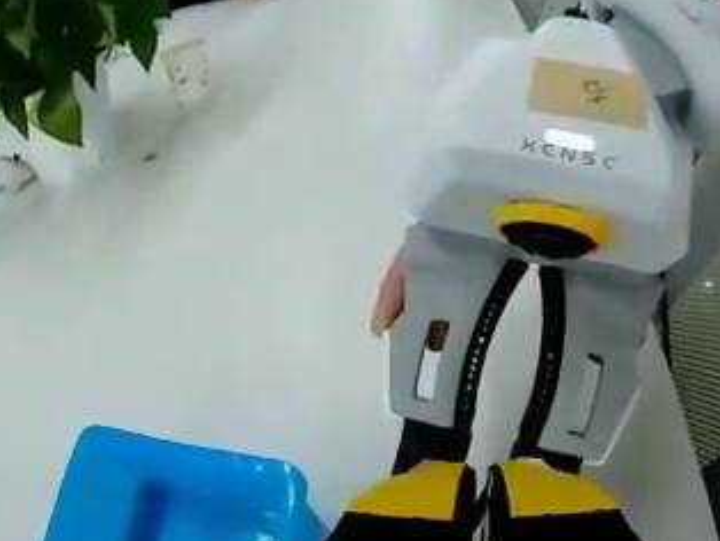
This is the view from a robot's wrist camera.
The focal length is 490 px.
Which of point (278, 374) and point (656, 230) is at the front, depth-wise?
Point (656, 230)
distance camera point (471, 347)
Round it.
Around 15 centimeters
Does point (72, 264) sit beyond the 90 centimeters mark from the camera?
No
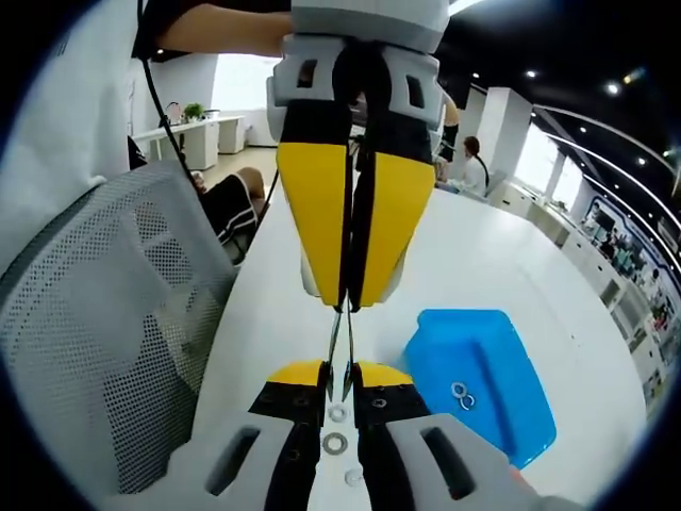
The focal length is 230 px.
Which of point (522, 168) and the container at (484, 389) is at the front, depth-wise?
The container at (484, 389)
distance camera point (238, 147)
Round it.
Around 348 centimeters
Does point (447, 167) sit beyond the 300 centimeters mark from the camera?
No
